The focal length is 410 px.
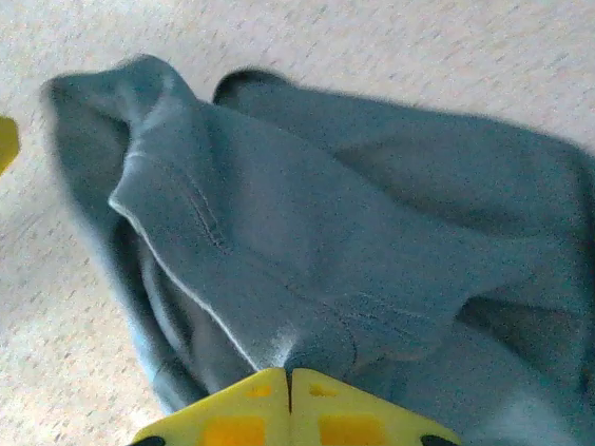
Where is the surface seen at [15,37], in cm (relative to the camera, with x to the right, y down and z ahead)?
(-25.4, -16.7, 36.6)

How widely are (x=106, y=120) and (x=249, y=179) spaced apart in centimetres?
8.7

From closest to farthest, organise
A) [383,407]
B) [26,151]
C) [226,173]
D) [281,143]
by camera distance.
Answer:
1. [383,407]
2. [226,173]
3. [281,143]
4. [26,151]

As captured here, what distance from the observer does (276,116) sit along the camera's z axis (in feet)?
0.942

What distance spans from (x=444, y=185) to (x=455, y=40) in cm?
12.0

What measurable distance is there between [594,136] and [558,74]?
0.048 meters

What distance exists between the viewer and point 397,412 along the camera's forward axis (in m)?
0.069

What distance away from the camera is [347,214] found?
0.683ft

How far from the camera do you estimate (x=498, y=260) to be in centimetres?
21.9

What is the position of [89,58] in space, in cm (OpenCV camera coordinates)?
(-17.6, -13.9, 34.7)

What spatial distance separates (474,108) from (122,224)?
23.5 centimetres

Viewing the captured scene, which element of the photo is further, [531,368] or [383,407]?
[531,368]

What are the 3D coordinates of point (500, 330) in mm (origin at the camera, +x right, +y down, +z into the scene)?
(111, 59, 226)

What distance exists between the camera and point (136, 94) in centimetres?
21.3

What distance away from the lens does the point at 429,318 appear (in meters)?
0.189

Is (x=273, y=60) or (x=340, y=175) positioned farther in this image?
(x=273, y=60)

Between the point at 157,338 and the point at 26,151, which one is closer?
the point at 157,338

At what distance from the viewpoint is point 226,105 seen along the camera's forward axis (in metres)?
0.302

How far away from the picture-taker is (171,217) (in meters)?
0.172

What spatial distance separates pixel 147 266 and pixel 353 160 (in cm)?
14.0

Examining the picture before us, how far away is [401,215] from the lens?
0.222 meters

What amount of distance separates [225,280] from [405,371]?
104 mm

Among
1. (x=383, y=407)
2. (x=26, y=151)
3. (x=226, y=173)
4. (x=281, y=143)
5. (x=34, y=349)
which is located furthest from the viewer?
(x=26, y=151)
